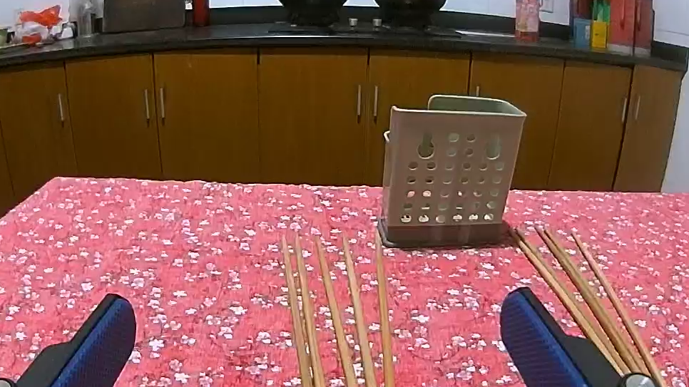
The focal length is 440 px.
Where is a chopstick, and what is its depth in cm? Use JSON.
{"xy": [321, 254], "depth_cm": 42.2}
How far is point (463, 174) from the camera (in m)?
0.42
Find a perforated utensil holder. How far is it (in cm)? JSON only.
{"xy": [452, 154], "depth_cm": 40.7}
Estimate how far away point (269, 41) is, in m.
1.46
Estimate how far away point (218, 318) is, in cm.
33.0
